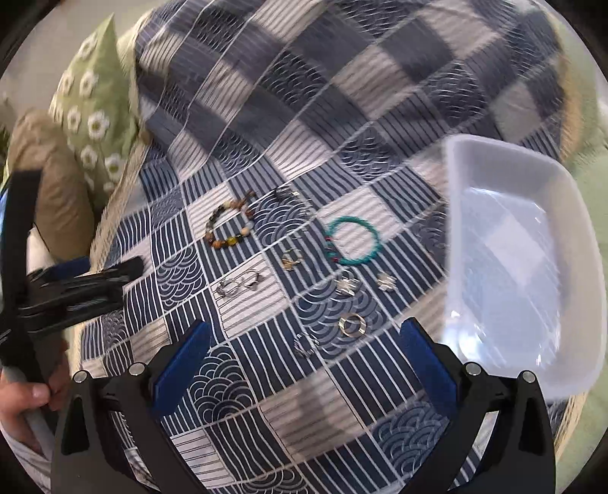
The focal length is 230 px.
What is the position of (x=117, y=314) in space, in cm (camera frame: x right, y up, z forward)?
(-27.6, -9.2, 26.2)

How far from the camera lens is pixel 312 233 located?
26.4 centimetres

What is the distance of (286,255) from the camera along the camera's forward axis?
10.13 inches

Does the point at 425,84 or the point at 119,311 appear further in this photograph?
the point at 119,311

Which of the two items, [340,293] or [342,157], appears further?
[342,157]

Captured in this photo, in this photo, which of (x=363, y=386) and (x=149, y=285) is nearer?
(x=363, y=386)

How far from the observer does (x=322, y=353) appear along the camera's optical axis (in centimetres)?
20.3

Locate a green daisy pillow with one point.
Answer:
(91, 114)

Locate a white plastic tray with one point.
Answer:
[524, 266]

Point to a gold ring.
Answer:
(352, 325)

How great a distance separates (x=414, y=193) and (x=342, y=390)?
0.778 feet

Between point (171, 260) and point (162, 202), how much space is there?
0.451 ft

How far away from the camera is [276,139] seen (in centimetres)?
31.2

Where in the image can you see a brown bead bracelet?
[230, 224]

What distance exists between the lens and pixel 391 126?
0.833 feet

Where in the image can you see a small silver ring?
(306, 345)

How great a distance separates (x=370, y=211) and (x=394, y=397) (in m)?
0.201

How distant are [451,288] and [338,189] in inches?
7.22

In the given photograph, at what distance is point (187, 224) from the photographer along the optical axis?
0.313 metres

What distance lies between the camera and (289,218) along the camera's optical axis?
280 millimetres

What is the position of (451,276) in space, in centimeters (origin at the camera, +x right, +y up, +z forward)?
(11.4, -1.7, 15.2)

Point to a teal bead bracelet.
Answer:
(353,240)

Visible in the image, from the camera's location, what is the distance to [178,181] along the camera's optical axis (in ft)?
1.211
